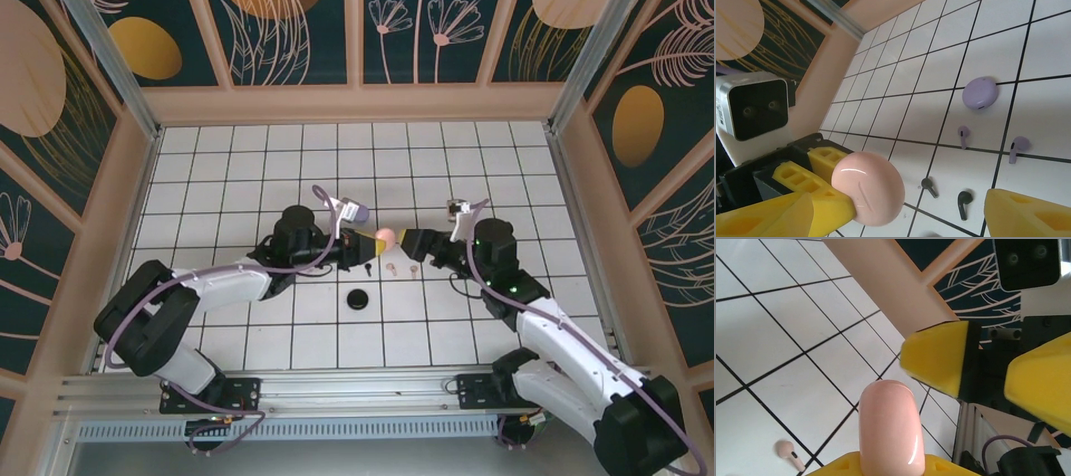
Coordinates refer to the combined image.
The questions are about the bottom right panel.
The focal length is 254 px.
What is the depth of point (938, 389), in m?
0.185
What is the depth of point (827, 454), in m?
0.279
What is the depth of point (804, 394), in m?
0.301
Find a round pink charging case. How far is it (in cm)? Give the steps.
Location: (890, 439)
Endpoints: (859, 453), (924, 447)
Apparent span = sqrt((924 - 859)^2 + (453 - 447)^2) = 65 px
Physical span ≈ 1.9 cm
Distance from the camera = focal length * physical span / apparent span = 254 * 1.9 / 65 = 7.4 cm
